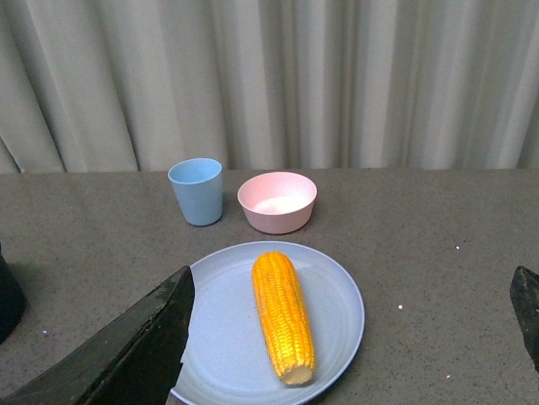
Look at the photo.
**Would a 8 centimeters advance along the gripper axis move the fingertips beyond the level of the corn? Return a boolean.**
False

**I need the gripper to get away from the plate at column 331, row 332. In the image, should it go down or up?**
Up

**From the gripper, is the corn toward the left or right edge of the image?**
Left

**fingertips short of the plate at column 331, row 332 after moving the gripper 30 centimeters forward? Return a boolean.**
False

